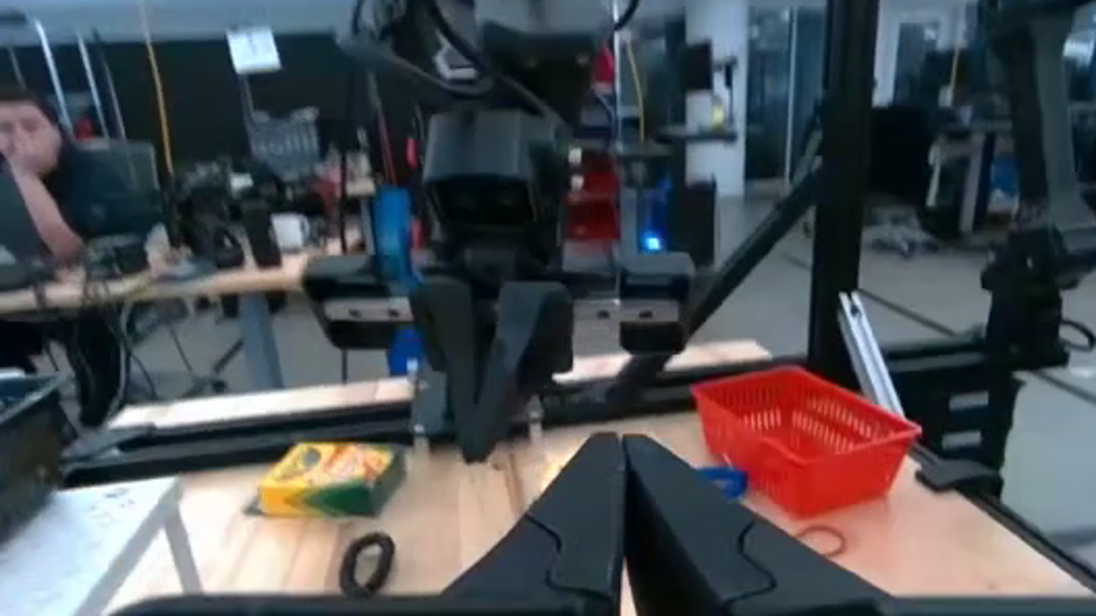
Prompt: Does the red basket seen at [839, 459] measure over 400 mm across?
Response: no

Prompt: Without touching the camera, which way should the red basket seen at [839, 459] be moved sideways so that it's centred horizontally in the frame?
Response: left

